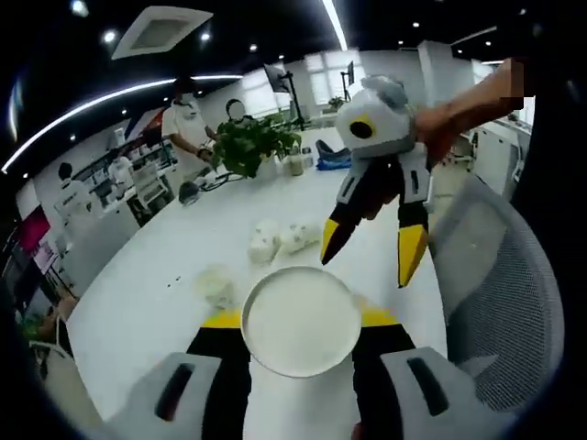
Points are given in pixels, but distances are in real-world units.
spatial distance the spot at pixel x=159, y=176 to the spot at pixel x=176, y=106	5.7 feet
the spot at pixel x=185, y=121 depth value	4.1 feet
depth at the spot at pixel x=185, y=154	4.4 feet
the spot at pixel x=159, y=176 z distance from camera	7.8 feet
the spot at pixel x=278, y=247 range from camera	1.5 feet
the spot at pixel x=176, y=106 range from camera	3.7 feet
